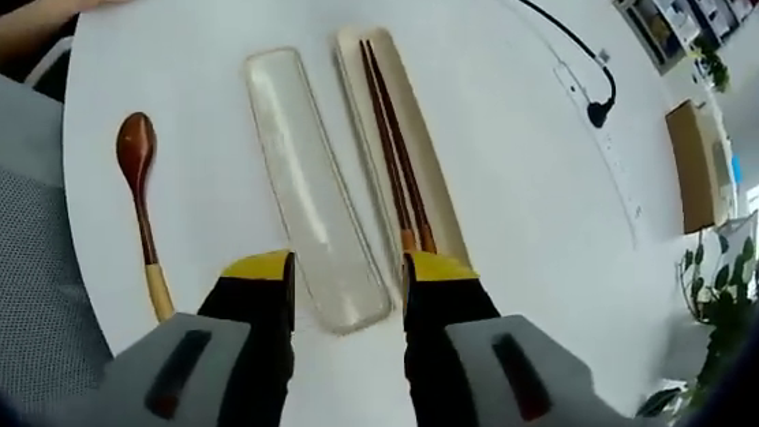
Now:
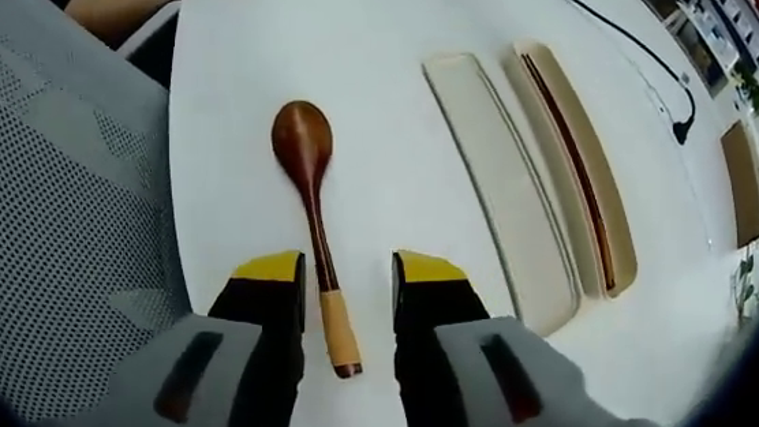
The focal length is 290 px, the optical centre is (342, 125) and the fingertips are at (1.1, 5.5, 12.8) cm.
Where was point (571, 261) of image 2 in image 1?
[375, 254]
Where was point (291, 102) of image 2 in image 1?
[131, 115]
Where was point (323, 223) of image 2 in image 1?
[147, 213]
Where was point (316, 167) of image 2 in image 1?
[140, 168]
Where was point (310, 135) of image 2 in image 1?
[136, 142]
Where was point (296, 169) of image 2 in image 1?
[127, 171]
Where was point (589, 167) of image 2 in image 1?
[415, 154]
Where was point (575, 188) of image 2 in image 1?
[386, 179]
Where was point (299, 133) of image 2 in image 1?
[129, 141]
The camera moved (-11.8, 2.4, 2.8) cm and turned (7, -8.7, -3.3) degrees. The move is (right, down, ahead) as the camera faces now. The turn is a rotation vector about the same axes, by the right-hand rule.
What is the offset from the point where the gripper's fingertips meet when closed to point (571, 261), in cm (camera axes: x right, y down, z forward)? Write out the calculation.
Same point in image 1: (375, 254)
Lens distortion: too large to triangulate
Estimated depth ≈ 14.4 cm
Right of the camera ≈ 16.7 cm
Down from the camera ≈ 9.9 cm
Offset = (right, down, depth) - fingertips = (16.7, 9.9, 14.4) - (1.1, 5.5, 12.8) = (15.6, 4.4, 1.6) cm
Would the fingertips close on that exact spot? no
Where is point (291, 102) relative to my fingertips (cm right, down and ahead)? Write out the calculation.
Same point in image 1: (131, 115)
Lens distortion: too large to triangulate
Estimated depth ≈ 20.4 cm
Right of the camera = (x - centre x) × depth / focal length = (291 - 342) × 20.4 / 290 = -3.6 cm
Down from the camera = (y - centre y) × depth / focal length = (102 - 125) × 20.4 / 290 = -1.6 cm
Offset = (right, down, depth) - fingertips = (-3.6, -1.6, 20.4) - (1.1, 5.5, 12.8) = (-4.7, -7.1, 7.6) cm
Would the fingertips close on that exact spot? no
